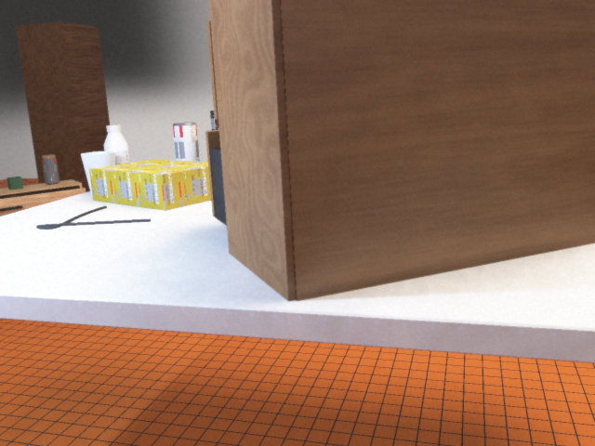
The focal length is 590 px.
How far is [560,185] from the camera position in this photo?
2.108 ft

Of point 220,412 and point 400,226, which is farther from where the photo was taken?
point 220,412

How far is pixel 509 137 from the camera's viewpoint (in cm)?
60.2

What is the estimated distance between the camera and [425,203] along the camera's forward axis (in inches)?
22.73

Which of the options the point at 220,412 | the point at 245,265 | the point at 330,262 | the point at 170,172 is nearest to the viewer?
the point at 330,262

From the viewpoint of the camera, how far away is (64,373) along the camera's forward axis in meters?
1.817

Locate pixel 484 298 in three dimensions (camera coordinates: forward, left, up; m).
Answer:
(0.524, -0.168, -0.068)

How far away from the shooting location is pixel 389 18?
52.5 centimetres

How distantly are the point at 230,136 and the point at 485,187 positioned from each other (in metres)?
0.278

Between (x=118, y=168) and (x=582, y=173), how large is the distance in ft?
2.634

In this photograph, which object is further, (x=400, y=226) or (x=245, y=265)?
(x=245, y=265)

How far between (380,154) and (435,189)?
73mm

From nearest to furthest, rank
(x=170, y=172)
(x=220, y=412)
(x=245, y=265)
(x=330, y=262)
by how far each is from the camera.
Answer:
(x=330, y=262) → (x=245, y=265) → (x=170, y=172) → (x=220, y=412)

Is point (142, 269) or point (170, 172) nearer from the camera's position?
point (142, 269)

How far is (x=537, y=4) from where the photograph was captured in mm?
586

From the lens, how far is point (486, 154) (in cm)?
59.5

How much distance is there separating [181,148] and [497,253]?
829 mm

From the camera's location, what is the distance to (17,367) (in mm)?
1872

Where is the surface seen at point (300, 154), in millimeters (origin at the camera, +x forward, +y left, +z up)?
(516, -3, 60)

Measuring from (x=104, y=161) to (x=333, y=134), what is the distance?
797mm

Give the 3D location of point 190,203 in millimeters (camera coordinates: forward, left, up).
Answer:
(1047, 192, 36)

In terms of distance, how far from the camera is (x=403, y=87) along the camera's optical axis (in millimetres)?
544

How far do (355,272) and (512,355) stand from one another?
159 mm
